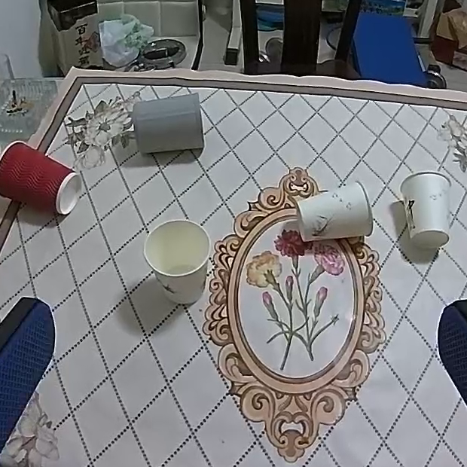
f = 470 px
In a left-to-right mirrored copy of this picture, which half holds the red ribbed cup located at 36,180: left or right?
right

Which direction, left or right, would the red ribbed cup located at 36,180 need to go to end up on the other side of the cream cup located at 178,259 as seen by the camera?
right

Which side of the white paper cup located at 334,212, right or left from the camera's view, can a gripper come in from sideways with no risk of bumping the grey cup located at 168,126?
right

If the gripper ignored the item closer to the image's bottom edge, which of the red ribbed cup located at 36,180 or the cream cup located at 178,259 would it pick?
the red ribbed cup

